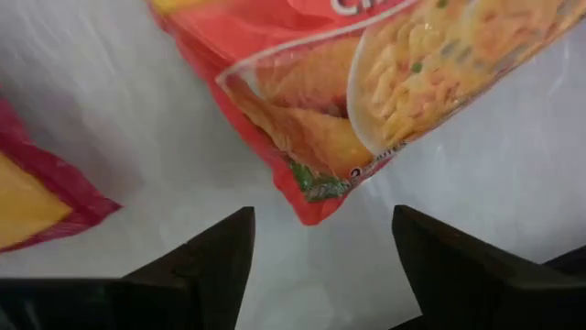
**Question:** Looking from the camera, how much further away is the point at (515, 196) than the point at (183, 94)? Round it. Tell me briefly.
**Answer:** Looks like 3 cm.

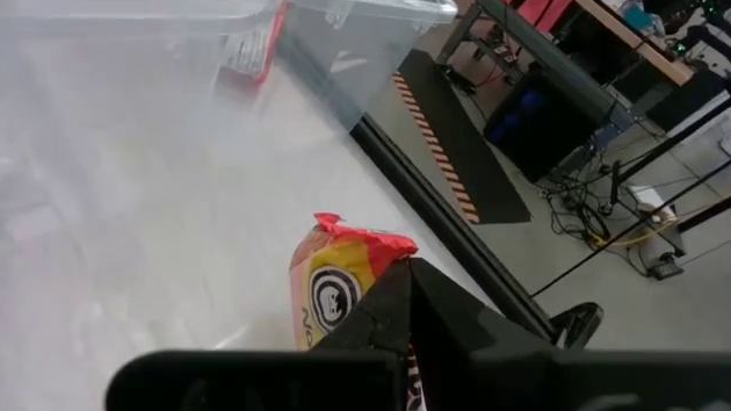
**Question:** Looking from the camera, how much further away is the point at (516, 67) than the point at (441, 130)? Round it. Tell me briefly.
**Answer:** Looks like 39 cm.

